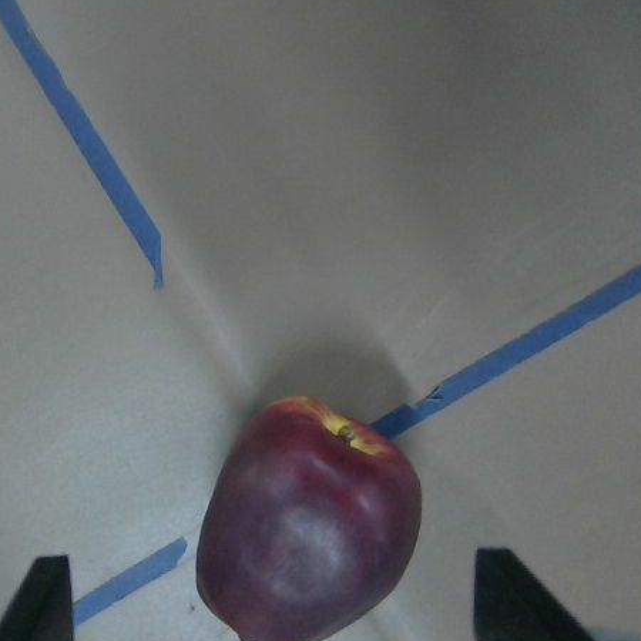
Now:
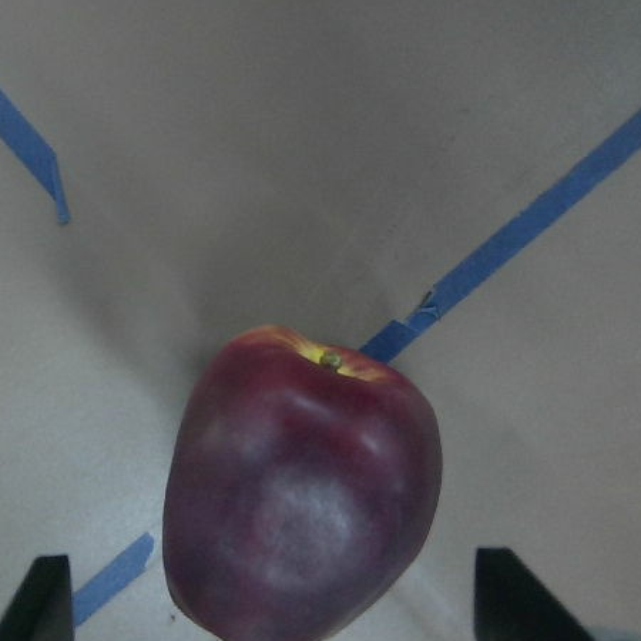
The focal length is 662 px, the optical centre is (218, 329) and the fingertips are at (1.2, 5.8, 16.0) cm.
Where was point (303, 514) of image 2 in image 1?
[307, 546]
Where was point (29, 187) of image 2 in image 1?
[135, 256]
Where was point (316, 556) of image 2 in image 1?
[312, 578]
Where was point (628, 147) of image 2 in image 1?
[619, 297]
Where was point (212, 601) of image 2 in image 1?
[230, 599]
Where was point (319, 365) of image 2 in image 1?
[337, 436]
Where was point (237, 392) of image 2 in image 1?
[271, 448]
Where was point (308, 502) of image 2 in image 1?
[311, 538]
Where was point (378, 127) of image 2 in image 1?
[416, 251]
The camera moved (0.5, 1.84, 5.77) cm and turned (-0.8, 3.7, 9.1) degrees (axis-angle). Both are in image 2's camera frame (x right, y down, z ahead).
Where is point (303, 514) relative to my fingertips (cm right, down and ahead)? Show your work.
Match in image 1: (307, 546)
Lens distortion: small
Corrected for the turn = (307, 546) rotated by (0.8, -3.7, -9.1) degrees = (296, 521)
Parallax in x = 296 - 303 = -7 px, too small to triangulate
Depth by eye ≈ 15.4 cm
Right of the camera = (x - centre x) × depth / focal length = (303 - 218) × 15.4 / 662 = 2.0 cm
Down from the camera = (y - centre y) × depth / focal length = (514 - 329) × 15.4 / 662 = 4.3 cm
From the fingertips = (right, down, depth) - fingertips = (2.0, 4.3, 15.4) - (1.2, 5.8, 16.0) = (0.8, -1.5, -0.6) cm
Between the fingers? maybe
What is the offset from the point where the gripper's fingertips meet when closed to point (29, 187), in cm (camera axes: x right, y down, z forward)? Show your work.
Match in image 1: (135, 256)
Lens distortion: small
Corrected for the turn = (135, 256) rotated by (0.8, -3.7, -9.1) degrees = (80, 263)
Parallax in y = 263 - 187 = 76 px
Pixels from centre = 263 - 329 = -66 px
Depth = (focal length × move down - pixels from centre × move ahead) / parallax = (662 × 1.84 - (-66) × 5.77) / 76 = (1218.08 - (-380.82)) / 76 = 1598.9 / 76 = 21.0 cm
Right of the camera = (x - centre x) × depth / focal length = (29 - 218) × 21.0 / 662 = -6.0 cm
Down from the camera = (y - centre y) × depth / focal length = (187 - 329) × 21.0 / 662 = -4.5 cm
From the fingertips = (right, down, depth) - fingertips = (-6.0, -4.5, 21.0) - (1.2, 5.8, 16.0) = (-7.2, -10.3, 5.0) cm
Between the fingers? no
